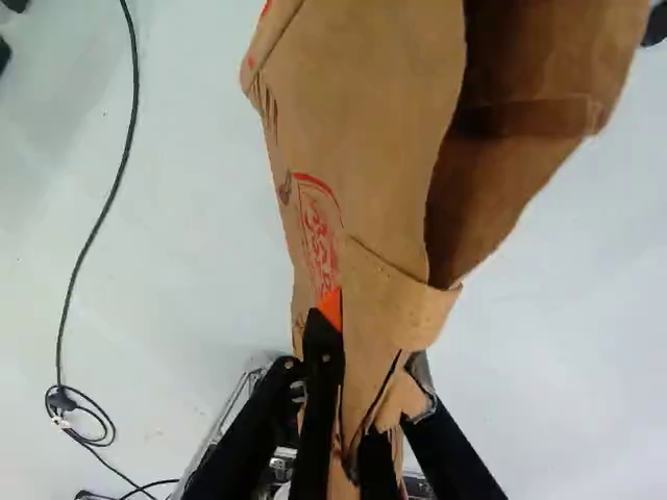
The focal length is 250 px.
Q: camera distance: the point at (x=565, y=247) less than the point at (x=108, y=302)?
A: Yep
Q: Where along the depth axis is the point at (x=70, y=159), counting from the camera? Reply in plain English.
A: The range from the camera to the point at (x=70, y=159) is 26.1 inches.
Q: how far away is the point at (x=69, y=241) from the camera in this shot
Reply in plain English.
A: The point at (x=69, y=241) sits 29.2 inches from the camera.
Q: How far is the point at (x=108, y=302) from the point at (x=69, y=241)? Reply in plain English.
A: The distance of the point at (x=108, y=302) from the point at (x=69, y=241) is about 8.7 inches.
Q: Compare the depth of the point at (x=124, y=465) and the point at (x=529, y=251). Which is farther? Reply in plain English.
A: Depth comparison of the point at (x=124, y=465) and the point at (x=529, y=251): the farther is the point at (x=124, y=465).
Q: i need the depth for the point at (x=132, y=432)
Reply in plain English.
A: The distance from the camera to the point at (x=132, y=432) comes out to 39.3 inches.
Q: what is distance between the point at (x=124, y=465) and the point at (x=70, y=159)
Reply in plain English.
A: From the point at (x=124, y=465) to the point at (x=70, y=159) it is 50.8 inches.
